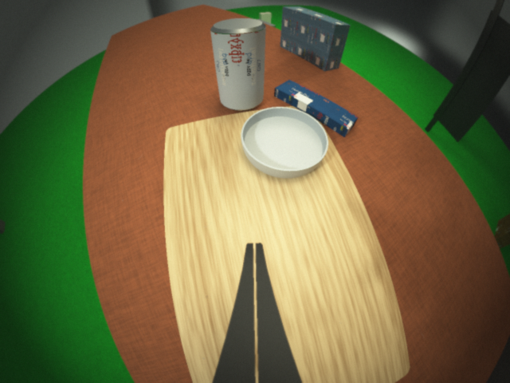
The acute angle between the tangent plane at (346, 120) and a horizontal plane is 0°.
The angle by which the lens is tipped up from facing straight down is 28°.
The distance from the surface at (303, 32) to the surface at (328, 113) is 22.9 cm.
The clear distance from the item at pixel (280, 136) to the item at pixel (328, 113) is 2.1 cm.
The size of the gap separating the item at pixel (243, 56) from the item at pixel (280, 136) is 2.6 cm.
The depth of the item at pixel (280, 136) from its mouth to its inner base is 1.4 cm.
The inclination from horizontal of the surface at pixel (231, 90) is 90°.
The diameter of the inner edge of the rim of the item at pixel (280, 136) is 9.9 cm.
